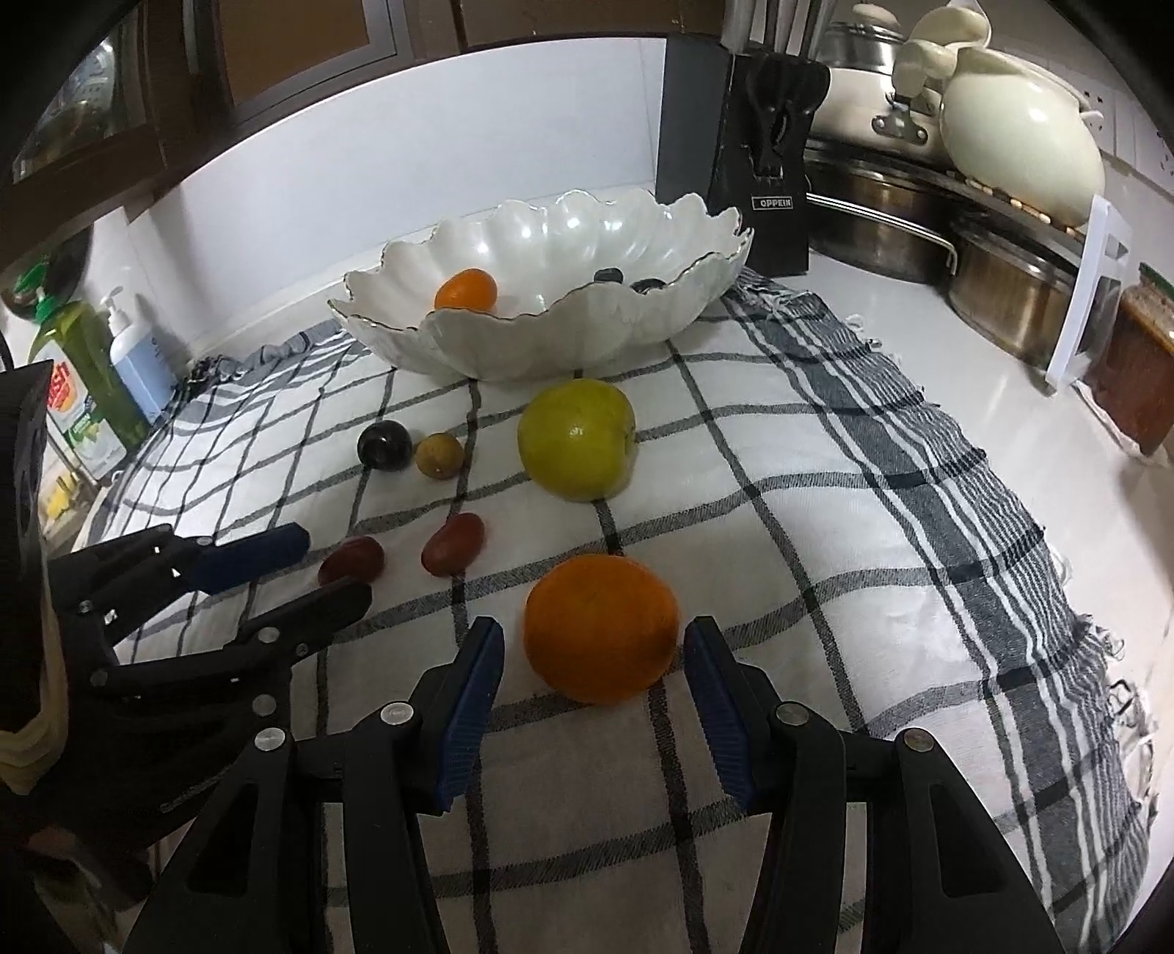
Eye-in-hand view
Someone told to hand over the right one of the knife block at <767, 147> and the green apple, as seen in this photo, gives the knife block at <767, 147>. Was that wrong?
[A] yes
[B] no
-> B
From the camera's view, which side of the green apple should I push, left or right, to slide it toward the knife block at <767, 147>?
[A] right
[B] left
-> B
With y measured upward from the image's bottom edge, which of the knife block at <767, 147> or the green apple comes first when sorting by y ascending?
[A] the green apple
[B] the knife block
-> A
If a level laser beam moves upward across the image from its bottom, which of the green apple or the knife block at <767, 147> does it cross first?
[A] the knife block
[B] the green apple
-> B
